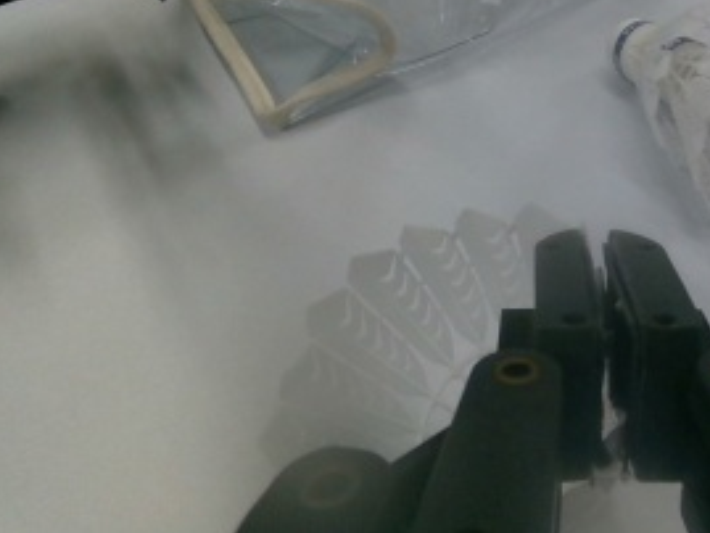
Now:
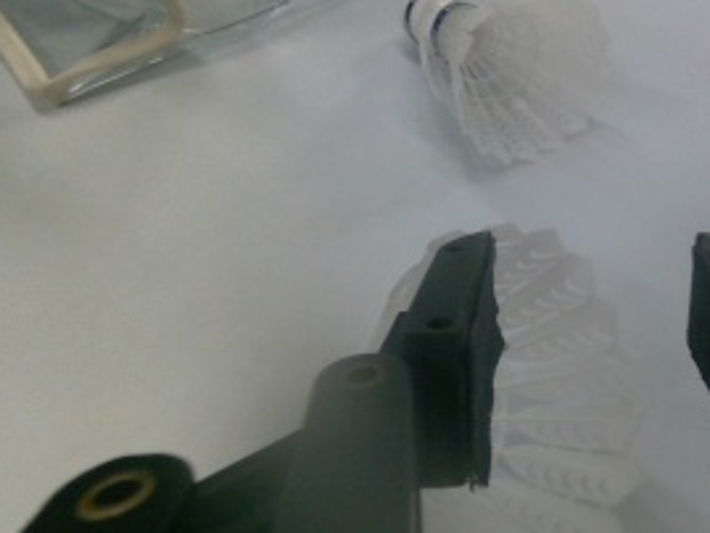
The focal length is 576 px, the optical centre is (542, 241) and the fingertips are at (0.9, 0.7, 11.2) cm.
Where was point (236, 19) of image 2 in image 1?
[441, 48]
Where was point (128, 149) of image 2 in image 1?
[342, 176]
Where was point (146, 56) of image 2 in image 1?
[358, 85]
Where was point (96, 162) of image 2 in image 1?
[314, 188]
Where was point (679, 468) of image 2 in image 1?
out of view
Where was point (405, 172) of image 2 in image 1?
[618, 221]
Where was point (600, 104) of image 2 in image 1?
out of view
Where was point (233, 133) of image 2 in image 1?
[439, 165]
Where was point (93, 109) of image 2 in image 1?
[311, 134]
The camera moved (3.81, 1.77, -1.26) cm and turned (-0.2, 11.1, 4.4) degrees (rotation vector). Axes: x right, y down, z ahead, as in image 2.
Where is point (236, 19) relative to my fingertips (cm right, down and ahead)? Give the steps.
In image 1: (441, 48)
Lens distortion: small
Corrected for the turn = (441, 48) rotated by (0.2, -11.1, -4.4) degrees = (304, 48)
Shift in x = 304 - 236 = 68 px
Pixels from centre = 304 - 542 = -238 px
Depth = (focal length * move right - pixels from centre * move ahead) / shift = (576 * 3.81 - (-238) * (-1.26)) / 68 = (2194.56 - 299.88) / 68 = 1894.68 / 68 = 27.9 cm
Right of the camera: about -15.0 cm
Down from the camera: about -10.8 cm
From the fingertips = (right, down, depth) - fingertips = (-15.0, -10.8, 27.9) - (0.9, 0.7, 11.2) = (-15.9, -11.5, 16.7) cm
Between the fingers? no
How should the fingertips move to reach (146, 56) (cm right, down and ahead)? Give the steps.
In image 1: (358, 85)
Lens distortion: small
Corrected for the turn = (358, 85) rotated by (0.2, -11.1, -4.4) degrees = (212, 89)
Shift in x = 212 - 146 = 66 px
Pixels from centre = 212 - 542 = -330 px
Depth = (focal length * move right - pixels from centre * move ahead) / shift = (576 * 3.81 - (-330) * (-1.26)) / 66 = (2194.56 - 415.8) / 66 = 1778.76 / 66 = 27.0 cm
Right of the camera: about -18.8 cm
Down from the camera: about -8.8 cm
From the fingertips = (right, down, depth) - fingertips = (-18.8, -8.8, 27.0) - (0.9, 0.7, 11.2) = (-19.7, -9.5, 15.8) cm
Between the fingers? no
